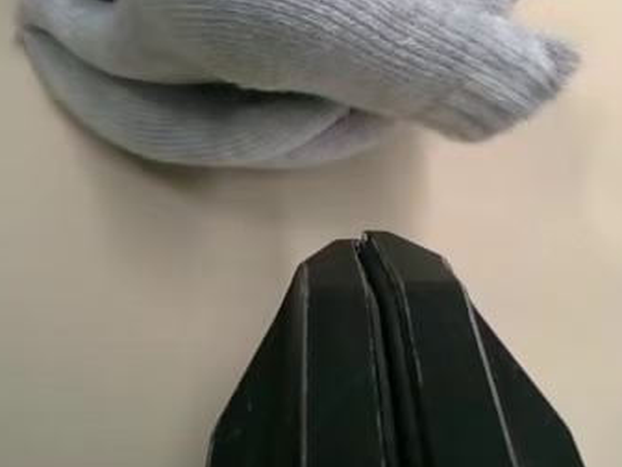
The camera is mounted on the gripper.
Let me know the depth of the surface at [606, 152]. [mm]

~152 millimeters

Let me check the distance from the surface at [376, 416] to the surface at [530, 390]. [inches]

~0.6 inches

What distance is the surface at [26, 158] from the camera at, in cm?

~14.6 centimeters

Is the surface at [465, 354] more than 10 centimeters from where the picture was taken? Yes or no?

No

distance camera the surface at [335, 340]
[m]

~0.069 meters

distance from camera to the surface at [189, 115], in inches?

~5.5 inches

